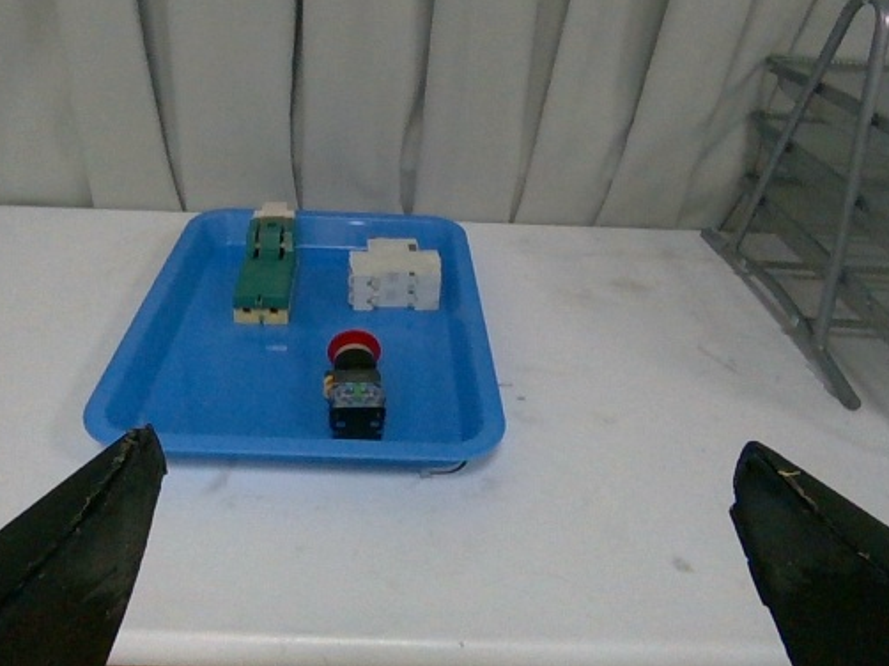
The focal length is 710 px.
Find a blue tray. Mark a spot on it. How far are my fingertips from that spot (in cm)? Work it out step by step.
Where the fingertips would meet: pixel (435, 436), depth ≈ 10.2 cm
Blue tray: pixel (216, 385), depth ≈ 50.6 cm
Forward = object depth - fingertip depth = 50.6 - 10.2 = 40.4 cm
Right of the fingertips ≈ -12.1 cm
Down from the fingertips ≈ 4.9 cm
Total distance = √(forward² + right² + down²) = √(40.4² + (-12.1)² + 4.9²) = 42.5 cm
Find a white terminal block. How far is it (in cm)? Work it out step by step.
Location: (392, 278)
Edge pixels: (349, 274), (440, 274)
Apparent span = 440 - 349 = 91 px
Physical span ≈ 7.4 cm
Distance = focal length · physical span / apparent span = 710 · 7.4 / 91 = 57.7 cm
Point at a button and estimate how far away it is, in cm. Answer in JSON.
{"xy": [353, 385], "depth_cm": 46.2}
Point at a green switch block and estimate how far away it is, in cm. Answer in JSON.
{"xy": [264, 278], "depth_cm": 57.6}
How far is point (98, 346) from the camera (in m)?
0.544
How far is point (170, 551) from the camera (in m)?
0.385
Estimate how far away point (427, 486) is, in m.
0.433
